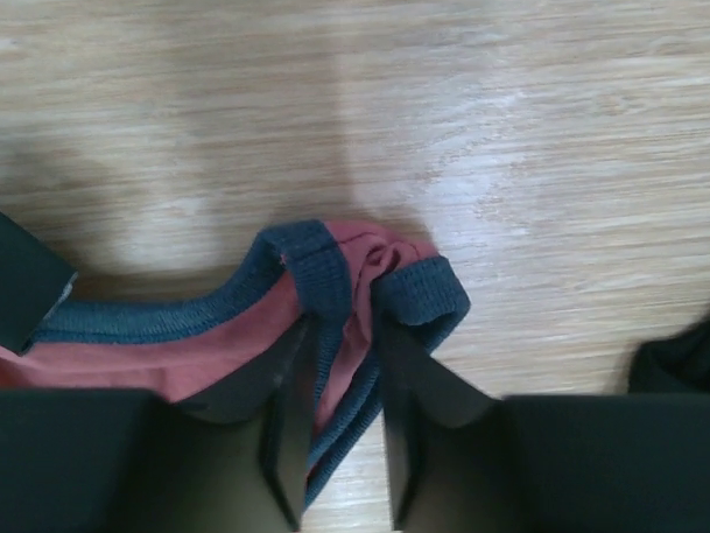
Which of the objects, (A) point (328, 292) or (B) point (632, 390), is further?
(B) point (632, 390)

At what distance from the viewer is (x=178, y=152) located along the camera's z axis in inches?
5.08

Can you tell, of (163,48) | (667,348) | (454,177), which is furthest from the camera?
(667,348)

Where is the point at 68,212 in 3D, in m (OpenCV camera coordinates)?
(-0.085, -0.016, 0.134)

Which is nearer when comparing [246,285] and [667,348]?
[246,285]

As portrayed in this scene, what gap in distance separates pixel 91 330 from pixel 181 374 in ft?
0.10

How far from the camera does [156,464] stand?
0.112 ft

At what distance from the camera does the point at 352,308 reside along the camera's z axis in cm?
14.0

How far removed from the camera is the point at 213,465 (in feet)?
0.15

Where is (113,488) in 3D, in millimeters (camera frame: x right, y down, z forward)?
(-16, 15, 30)

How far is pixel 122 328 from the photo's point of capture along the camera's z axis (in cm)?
13.5

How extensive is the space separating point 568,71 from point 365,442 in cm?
14.9

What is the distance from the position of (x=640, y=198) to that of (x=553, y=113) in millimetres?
43

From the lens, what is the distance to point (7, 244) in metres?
0.12

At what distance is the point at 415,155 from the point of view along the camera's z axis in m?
0.13

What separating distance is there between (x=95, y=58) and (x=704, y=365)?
8.59 inches

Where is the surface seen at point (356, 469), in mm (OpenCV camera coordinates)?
(0, 86, 191)

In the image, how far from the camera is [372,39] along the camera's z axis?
4.71 inches

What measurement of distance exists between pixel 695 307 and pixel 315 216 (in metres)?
0.14

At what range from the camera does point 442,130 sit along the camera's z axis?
0.431 feet

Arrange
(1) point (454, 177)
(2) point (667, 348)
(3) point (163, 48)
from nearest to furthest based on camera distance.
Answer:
(3) point (163, 48) → (1) point (454, 177) → (2) point (667, 348)

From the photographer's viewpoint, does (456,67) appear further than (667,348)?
No

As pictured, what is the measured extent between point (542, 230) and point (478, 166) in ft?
0.10
